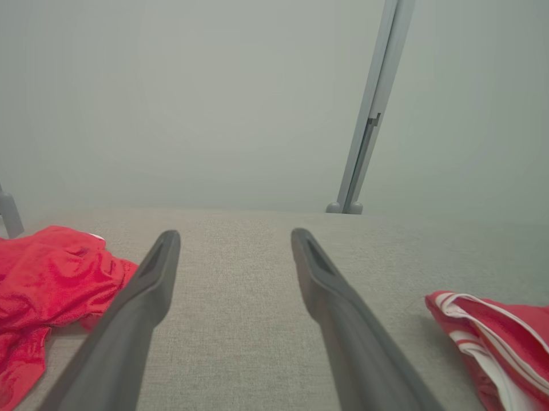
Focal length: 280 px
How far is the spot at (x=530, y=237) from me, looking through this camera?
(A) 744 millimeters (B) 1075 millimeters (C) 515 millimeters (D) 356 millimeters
(C) 515 millimeters
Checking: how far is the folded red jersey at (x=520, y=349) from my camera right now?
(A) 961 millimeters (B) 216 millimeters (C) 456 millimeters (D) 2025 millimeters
(B) 216 millimeters
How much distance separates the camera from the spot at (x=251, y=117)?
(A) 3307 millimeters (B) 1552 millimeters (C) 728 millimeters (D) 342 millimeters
(C) 728 millimeters
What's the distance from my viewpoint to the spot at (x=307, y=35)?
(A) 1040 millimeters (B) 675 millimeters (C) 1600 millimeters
(B) 675 millimeters
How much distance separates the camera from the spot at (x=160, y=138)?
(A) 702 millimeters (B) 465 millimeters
(A) 702 millimeters
